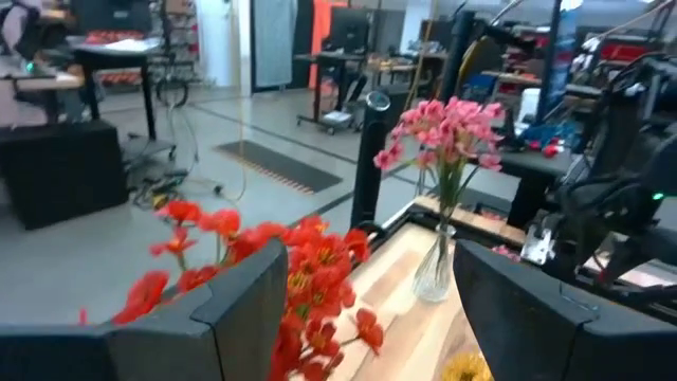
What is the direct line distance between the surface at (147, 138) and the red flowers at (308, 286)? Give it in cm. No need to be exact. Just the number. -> 379
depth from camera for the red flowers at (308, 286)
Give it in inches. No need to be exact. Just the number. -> 9
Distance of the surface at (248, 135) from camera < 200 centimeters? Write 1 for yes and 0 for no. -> 0
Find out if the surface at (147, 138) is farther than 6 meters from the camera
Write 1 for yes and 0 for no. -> 0
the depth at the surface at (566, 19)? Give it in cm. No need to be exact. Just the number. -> 101
